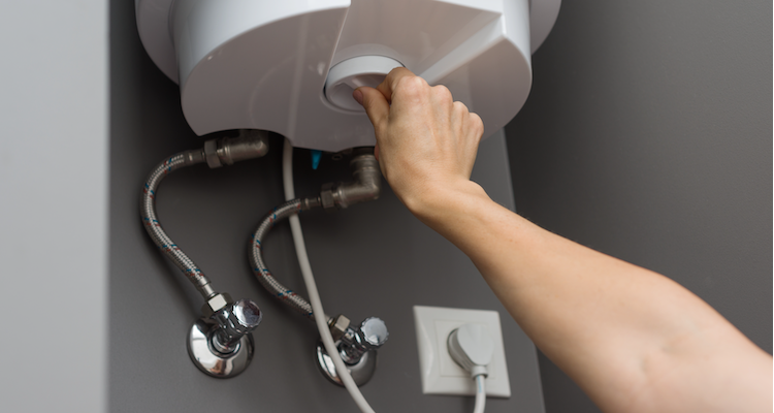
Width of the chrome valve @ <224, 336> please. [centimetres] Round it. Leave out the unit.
5

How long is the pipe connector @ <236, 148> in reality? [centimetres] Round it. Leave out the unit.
6

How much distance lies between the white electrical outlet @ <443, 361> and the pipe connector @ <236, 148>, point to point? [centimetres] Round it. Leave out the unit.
30

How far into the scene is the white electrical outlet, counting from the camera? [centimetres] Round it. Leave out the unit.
77

